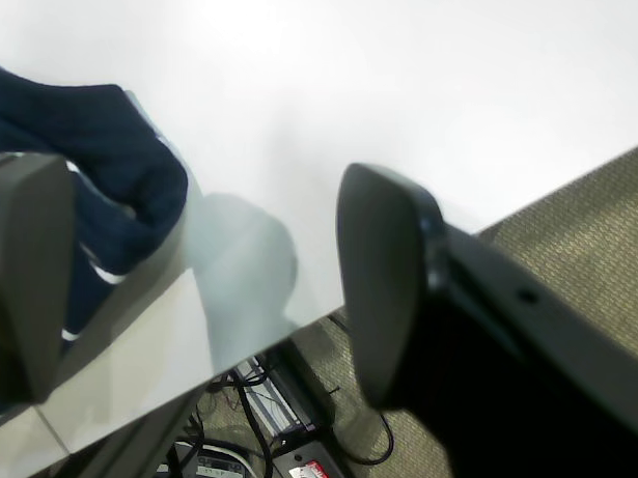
[INFO] measured depth of the surface at (410, 41): 16 cm
[INFO] measured depth of the surface at (544, 69): 16 cm
[INFO] measured depth of the surface at (463, 114): 16 cm
[INFO] measured depth of the surface at (493, 74): 16 cm
[INFO] measured depth of the surface at (9, 368): 8 cm
[INFO] measured depth of the surface at (407, 199): 9 cm
[INFO] the surface at (265, 227) depth estimate: 17 cm
[INFO] 3D dist the surface at (410, 41) to the surface at (265, 227): 6 cm
